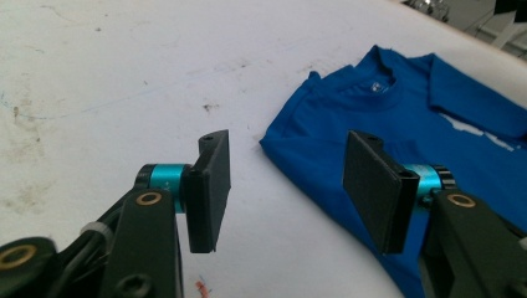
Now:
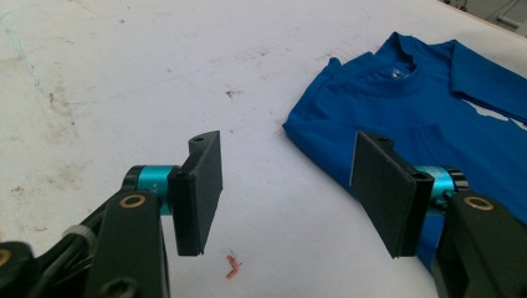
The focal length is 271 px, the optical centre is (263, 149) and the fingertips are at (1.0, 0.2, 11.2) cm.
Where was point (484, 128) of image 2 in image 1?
[459, 143]
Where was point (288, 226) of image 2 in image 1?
[262, 249]
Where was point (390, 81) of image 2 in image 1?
[370, 95]
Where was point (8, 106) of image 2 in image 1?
out of view
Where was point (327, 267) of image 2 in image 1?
[300, 292]
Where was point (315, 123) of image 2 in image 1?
[293, 139]
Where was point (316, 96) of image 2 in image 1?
[295, 110]
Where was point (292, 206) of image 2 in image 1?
[267, 227]
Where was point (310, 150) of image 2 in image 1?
[286, 168]
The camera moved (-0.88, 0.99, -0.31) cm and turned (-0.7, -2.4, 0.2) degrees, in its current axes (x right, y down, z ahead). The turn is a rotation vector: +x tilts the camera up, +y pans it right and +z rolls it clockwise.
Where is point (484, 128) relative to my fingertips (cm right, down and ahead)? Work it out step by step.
In image 1: (459, 143)
Lens distortion: small
Corrected for the turn = (459, 143) rotated by (0.7, 2.4, -0.2) degrees = (477, 139)
Disparity in y = 139 - 128 = 11 px
Pixels from centre = 139 - 149 = -10 px
Depth = (focal length * move down - pixels from centre * move ahead) / disparity = (271 * 0.99 - (-10) * (-0.31)) / 11 = (268.29 - 3.1) / 11 = 265.19 / 11 = 24.1 cm
Right of the camera: about 19.9 cm
Down from the camera: about -1.9 cm
From the fingertips = (right, down, depth) - fingertips = (19.9, -1.9, 24.1) - (1.0, 0.2, 11.2) = (18.9, -2.1, 12.9) cm
Is that point where the fingertips would close? no
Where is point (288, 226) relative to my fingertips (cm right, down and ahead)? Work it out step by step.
In image 1: (262, 249)
Lens distortion: small
Corrected for the turn = (262, 249) rotated by (0.7, 2.4, -0.2) degrees = (274, 245)
Disparity in y = 245 - 226 = 19 px
Pixels from centre = 245 - 149 = 96 px
Depth = (focal length * move down - pixels from centre * move ahead) / disparity = (271 * 0.99 - 96 * (-0.31)) / 19 = (268.29 - (-29.76)) / 19 = 298.05 / 19 = 15.7 cm
Right of the camera = (x - centre x) * depth / focal length = (288 - 263) * 15.7 / 271 = 1.4 cm
Down from the camera = (y - centre y) * depth / focal length = (226 - 149) * 15.7 / 271 = 4.5 cm
From the fingertips = (right, down, depth) - fingertips = (1.4, 4.5, 15.7) - (1.0, 0.2, 11.2) = (0.4, 4.3, 4.5) cm
Is that point where the fingertips would close? no
